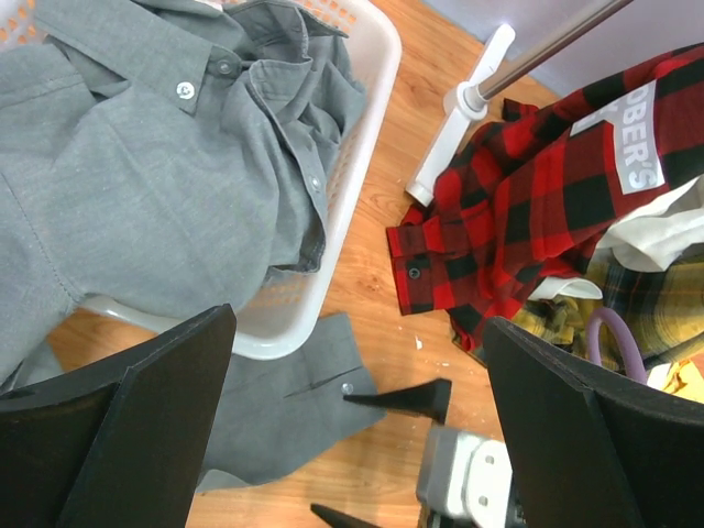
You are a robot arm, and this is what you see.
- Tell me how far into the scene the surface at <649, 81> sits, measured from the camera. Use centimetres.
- 30.8 centimeters
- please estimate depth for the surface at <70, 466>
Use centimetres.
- 6.6 centimeters
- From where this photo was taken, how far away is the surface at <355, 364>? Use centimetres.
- 42.0 centimeters
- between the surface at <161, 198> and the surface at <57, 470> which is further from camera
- the surface at <161, 198>
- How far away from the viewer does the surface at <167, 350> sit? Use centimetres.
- 10.1 centimeters
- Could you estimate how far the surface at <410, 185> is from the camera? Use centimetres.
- 49.6 centimeters
